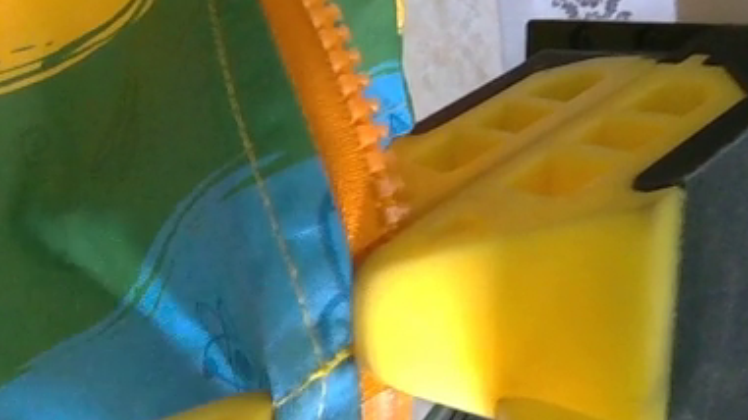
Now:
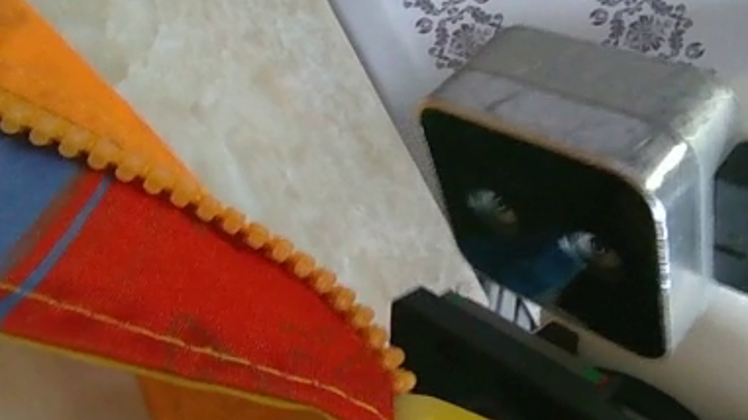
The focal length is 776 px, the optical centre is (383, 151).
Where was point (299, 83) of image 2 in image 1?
[456, 10]
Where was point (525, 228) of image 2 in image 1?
moved
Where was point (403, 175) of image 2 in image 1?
hidden
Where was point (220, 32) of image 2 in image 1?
out of view
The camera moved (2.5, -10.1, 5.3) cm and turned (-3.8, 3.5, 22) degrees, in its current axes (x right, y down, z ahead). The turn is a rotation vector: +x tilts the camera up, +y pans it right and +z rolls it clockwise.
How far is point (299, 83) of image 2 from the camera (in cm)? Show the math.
Same point in image 1: (456, 10)
Lens distortion: small
With the camera's turn undone = (456, 10) rotated by (3.8, -3.5, -22) degrees = (342, -51)
Parallax in y = -51 - 83 = -134 px
Pixels from centre = -51 - 151 = -202 px
Depth = (focal length * move down - pixels from centre * move ahead) / parallax = (776 * (-10.1) - (-202) * 5.3) / (-134) = (-7837.6 - (-1070.6)) / (-134) = -6767 / (-134) = 50.5 cm
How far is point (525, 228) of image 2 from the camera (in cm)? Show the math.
Same point in image 1: it moved, so can't triangulate
Depth by eye: about 11.5 cm
